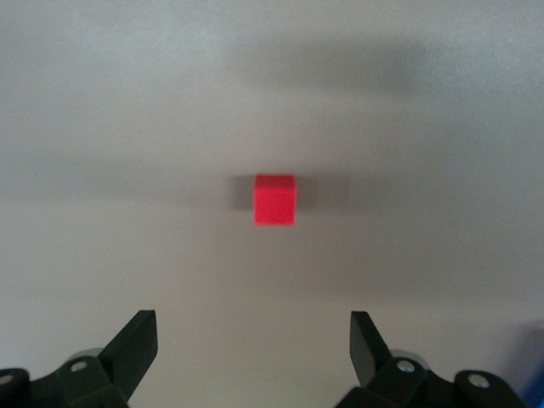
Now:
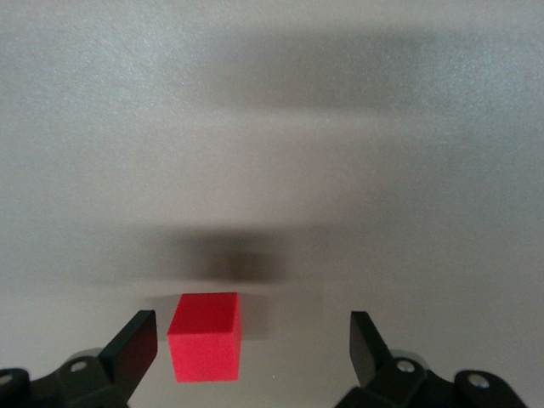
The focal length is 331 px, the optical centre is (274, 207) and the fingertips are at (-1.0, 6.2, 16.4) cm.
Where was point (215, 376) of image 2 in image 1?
[280, 221]
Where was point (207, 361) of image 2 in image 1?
[276, 209]
